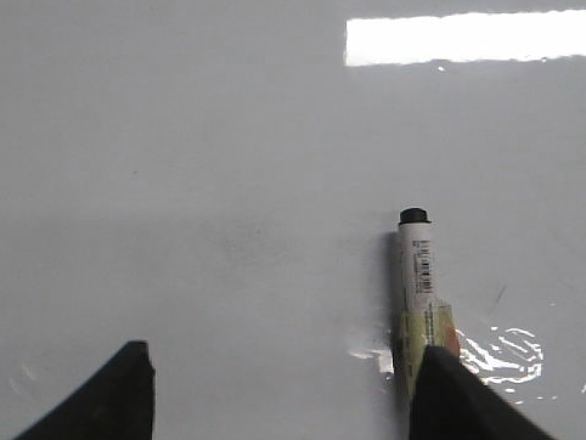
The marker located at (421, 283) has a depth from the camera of 0.289 metres.
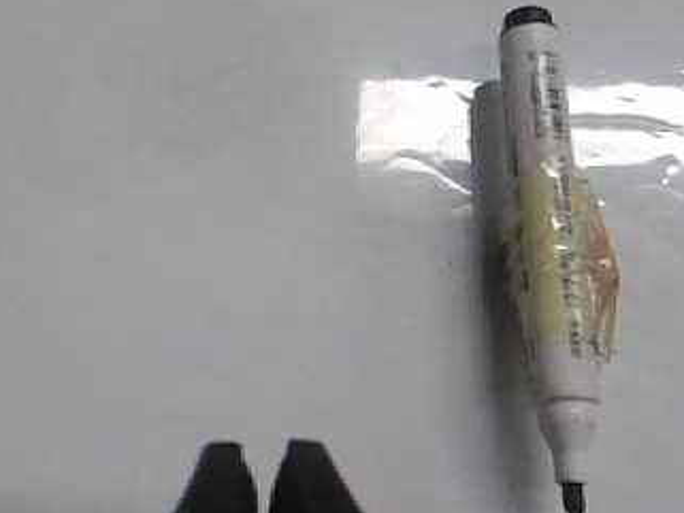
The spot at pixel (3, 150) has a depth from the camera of 0.280 metres.
